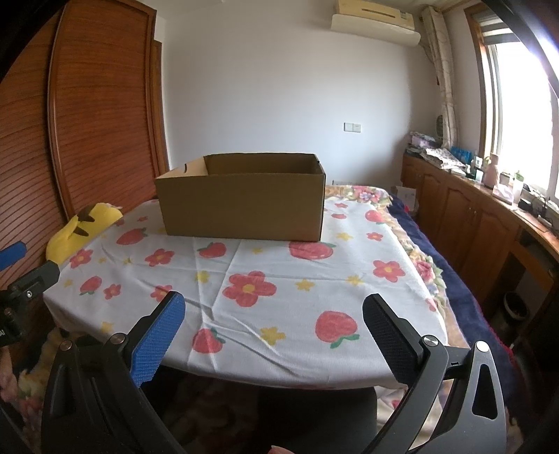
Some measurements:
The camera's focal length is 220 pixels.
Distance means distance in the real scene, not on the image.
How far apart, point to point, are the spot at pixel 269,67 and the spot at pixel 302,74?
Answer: 32.4 centimeters
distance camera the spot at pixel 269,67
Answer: 160.5 centimeters
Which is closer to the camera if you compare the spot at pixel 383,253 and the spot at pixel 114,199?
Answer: The spot at pixel 383,253
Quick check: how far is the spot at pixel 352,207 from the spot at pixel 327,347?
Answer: 39.7 centimeters
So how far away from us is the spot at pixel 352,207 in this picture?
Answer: 51.8 centimeters
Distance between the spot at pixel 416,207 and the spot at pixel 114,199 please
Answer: 224.2 centimeters
